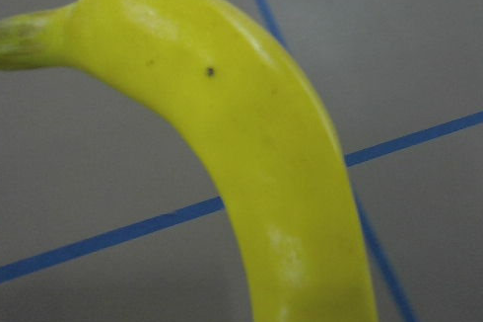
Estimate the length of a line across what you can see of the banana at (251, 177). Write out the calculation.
Actual size: about 12.4 cm
Edges: (80, 0), (375, 307)
Size in the image = sqrt((375 - 80)^2 + (307 - 0)^2) = 426 px
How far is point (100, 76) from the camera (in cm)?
13.9
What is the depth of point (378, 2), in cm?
46.2
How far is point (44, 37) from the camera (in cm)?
14.9
